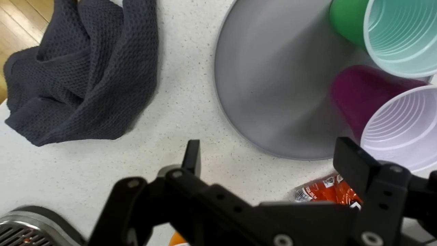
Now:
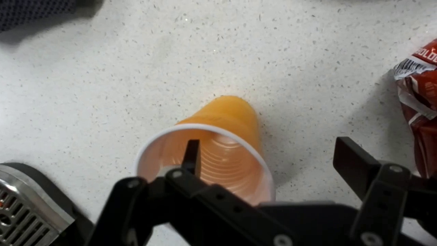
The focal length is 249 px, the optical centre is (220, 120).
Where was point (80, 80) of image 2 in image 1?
[105, 165]
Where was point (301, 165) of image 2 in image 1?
hidden
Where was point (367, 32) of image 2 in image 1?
[286, 170]
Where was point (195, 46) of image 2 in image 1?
hidden
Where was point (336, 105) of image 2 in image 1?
[266, 199]
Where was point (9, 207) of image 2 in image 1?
[35, 241]
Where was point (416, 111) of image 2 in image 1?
hidden
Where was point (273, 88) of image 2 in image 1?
[233, 187]
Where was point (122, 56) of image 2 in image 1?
[140, 158]
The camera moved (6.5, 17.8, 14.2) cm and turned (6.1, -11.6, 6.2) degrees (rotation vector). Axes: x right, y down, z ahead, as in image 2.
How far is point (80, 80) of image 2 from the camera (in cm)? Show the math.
Same point in image 1: (105, 165)
Lens distortion: small
Corrected for the turn = (105, 165) rotated by (-6.1, 11.6, -6.2) degrees = (166, 198)
Shift in y = 198 − 80 = 118 px
Pixels from centre = 198 − 120 = 78 px
Depth = (focal length × move down − pixels from centre × move ahead) / shift = (249 × 17.8 − 78 × 14.2) / 118 = (4432.2 − 1107.6) / 118 = 3324.6 / 118 = 28.2 cm
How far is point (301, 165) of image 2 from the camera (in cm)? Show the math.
Same point in image 1: hidden, so can't triangulate
Estimated depth ≈ 26.9 cm
